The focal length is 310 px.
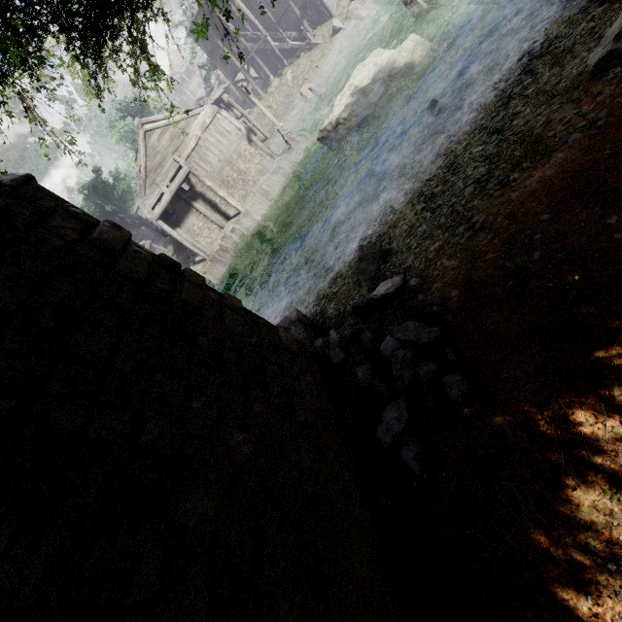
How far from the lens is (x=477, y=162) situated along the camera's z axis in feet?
25.0

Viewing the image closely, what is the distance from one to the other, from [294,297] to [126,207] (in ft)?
131

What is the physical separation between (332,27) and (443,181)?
92.7 ft

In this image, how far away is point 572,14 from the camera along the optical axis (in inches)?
317

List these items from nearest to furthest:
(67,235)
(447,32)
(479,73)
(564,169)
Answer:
(67,235) → (564,169) → (479,73) → (447,32)

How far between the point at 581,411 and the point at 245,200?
26064 mm

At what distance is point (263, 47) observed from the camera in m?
30.6

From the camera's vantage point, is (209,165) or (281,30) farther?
(281,30)

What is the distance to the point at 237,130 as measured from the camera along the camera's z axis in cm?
2419

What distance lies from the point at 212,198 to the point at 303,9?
66.7 feet

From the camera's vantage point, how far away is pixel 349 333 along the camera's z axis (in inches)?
259

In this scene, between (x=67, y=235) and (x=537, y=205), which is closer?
(x=67, y=235)

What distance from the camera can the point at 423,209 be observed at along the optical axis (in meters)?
8.52

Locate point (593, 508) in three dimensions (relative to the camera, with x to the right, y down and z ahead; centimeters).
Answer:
(276, 193, 304)

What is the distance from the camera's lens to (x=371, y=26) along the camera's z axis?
2369 cm

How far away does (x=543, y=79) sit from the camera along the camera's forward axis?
736 centimetres

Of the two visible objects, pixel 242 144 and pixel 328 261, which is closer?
pixel 328 261

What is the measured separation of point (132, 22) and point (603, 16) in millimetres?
9777

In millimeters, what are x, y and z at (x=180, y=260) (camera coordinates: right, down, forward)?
(-14435, -5527, 34344)

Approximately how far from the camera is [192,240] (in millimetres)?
25969

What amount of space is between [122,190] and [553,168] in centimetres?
4802

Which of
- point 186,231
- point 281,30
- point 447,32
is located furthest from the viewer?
point 281,30

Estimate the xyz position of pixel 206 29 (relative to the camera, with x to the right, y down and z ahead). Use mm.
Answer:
(-941, -2534, 2801)
